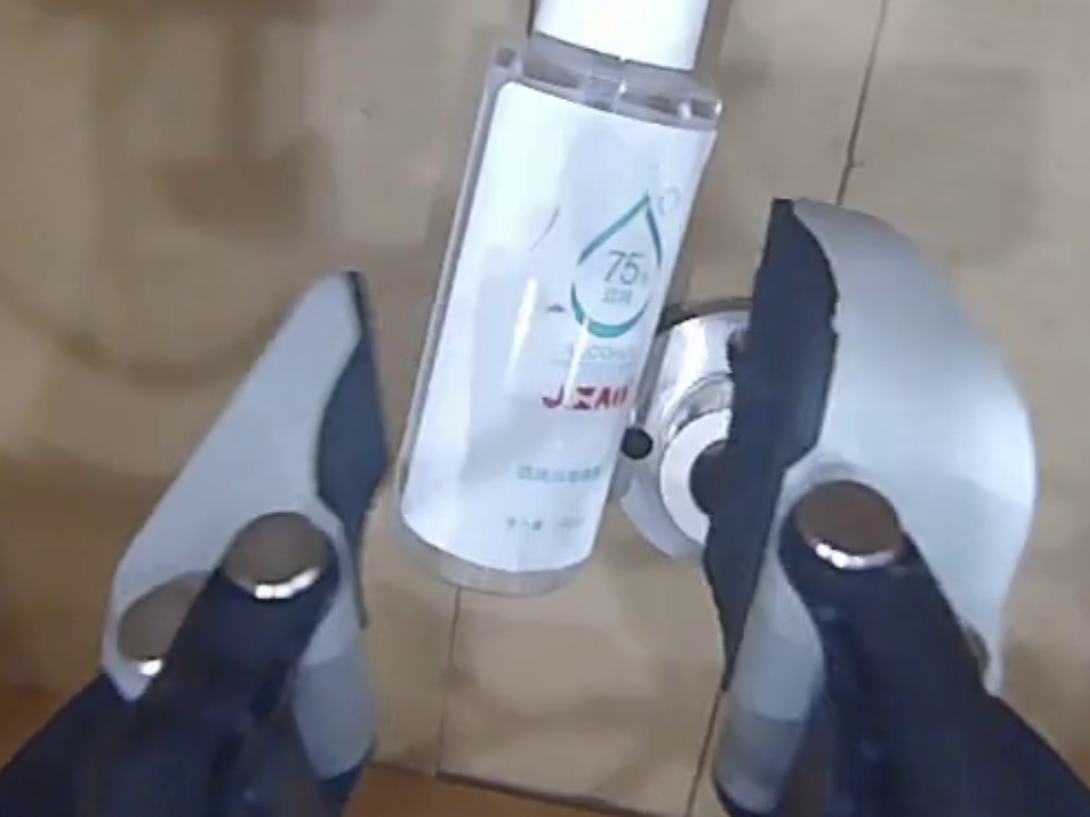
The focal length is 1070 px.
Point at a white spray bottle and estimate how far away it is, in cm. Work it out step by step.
Pixel: (596, 131)
Edges: (475, 144), (691, 198)
Apparent size = sqrt((691 - 475)^2 + (198 - 144)^2) = 223 px
Actual size ≈ 3.5 cm
Distance = focal length * actual size / apparent size = 1070 * 3.5 / 223 = 16.8 cm
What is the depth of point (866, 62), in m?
0.19
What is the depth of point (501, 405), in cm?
17.2
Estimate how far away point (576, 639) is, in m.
0.23
